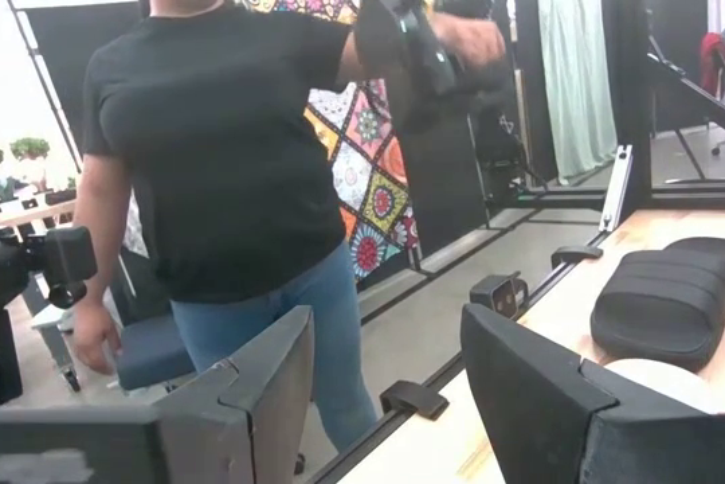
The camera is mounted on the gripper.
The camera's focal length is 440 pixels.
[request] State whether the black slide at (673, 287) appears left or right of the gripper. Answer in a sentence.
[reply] To reach the black slide at (673, 287), the hand has to go right.
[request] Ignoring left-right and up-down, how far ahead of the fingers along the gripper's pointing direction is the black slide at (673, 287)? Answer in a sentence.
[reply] The approach depth from the fingertips to the black slide at (673, 287) is about 243 millimeters.
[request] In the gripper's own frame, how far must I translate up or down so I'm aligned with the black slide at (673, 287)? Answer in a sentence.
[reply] For the arm to point straight at the black slide at (673, 287), its up/down shift in the end effector's frame is 111 millimeters down.
